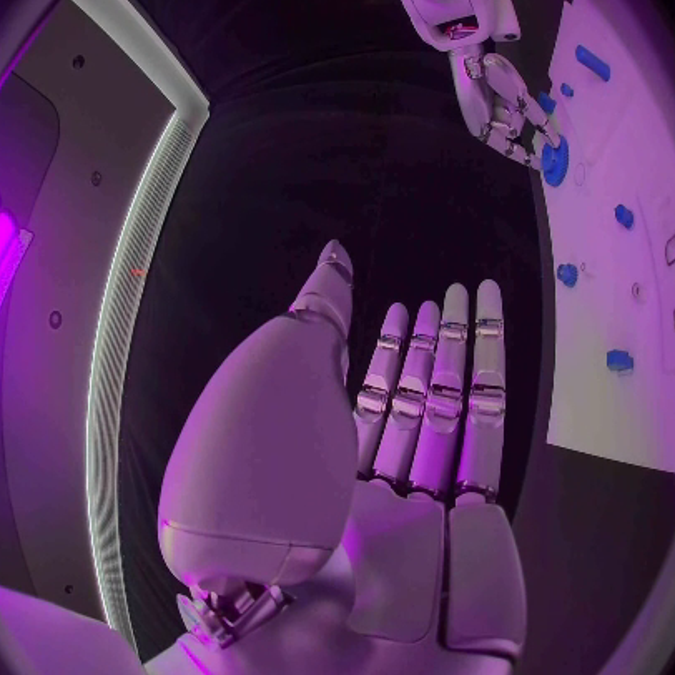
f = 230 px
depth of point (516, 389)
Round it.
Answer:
It's 18 inches away.
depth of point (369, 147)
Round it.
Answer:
It's 29 inches away.
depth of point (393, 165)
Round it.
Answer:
It's 27 inches away.
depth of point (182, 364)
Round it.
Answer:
It's 31 inches away.
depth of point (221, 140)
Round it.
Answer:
It's 41 inches away.
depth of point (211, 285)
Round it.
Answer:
It's 32 inches away.
